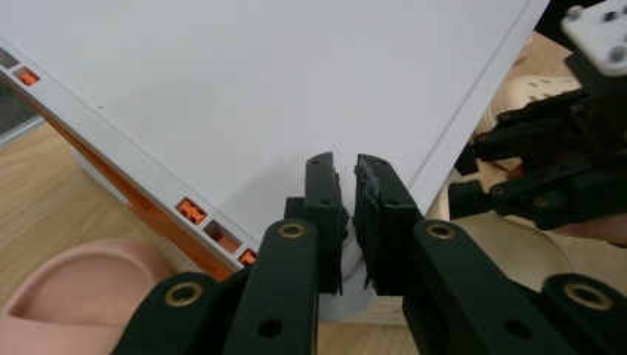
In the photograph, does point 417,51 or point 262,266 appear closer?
point 262,266

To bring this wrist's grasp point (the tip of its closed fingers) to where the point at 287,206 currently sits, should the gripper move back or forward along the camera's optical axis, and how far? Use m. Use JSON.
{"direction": "back", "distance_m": 0.022}

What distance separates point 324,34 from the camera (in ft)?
0.480

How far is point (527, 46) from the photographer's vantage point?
1.335ft

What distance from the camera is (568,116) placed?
0.633 feet

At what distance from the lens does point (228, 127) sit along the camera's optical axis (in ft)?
0.342

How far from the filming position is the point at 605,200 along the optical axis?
155 mm

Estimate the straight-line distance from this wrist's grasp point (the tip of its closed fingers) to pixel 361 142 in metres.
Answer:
0.016

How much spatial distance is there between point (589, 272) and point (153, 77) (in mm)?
386

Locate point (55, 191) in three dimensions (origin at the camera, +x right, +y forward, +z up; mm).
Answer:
(-219, 270, -12)

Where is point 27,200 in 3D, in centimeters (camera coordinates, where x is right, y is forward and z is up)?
(-23.7, 26.4, -1.9)

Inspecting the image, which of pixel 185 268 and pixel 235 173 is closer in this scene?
pixel 235 173

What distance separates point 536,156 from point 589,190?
6.1 cm

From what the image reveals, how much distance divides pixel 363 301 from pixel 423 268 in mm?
23

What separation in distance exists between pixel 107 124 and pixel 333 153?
8.0 centimetres

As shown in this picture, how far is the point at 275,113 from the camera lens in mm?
113

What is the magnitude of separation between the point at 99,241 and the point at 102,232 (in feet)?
0.147

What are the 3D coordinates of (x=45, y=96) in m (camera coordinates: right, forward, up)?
(-0.096, 0.114, 0.029)

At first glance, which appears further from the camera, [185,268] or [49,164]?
[49,164]

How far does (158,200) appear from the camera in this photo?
10.3cm

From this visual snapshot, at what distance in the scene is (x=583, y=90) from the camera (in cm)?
19.5

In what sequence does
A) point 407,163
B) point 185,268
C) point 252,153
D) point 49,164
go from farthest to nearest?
point 49,164, point 185,268, point 407,163, point 252,153

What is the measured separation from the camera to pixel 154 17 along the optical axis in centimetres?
13.1

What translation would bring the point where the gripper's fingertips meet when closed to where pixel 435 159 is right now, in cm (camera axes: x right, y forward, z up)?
(3.7, 1.3, 0.9)

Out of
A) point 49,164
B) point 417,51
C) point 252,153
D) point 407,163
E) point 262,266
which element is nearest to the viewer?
point 262,266

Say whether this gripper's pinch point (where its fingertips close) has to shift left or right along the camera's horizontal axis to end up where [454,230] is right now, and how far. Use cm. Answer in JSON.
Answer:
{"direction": "right", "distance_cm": 2.2}

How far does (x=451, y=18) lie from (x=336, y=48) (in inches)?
2.90
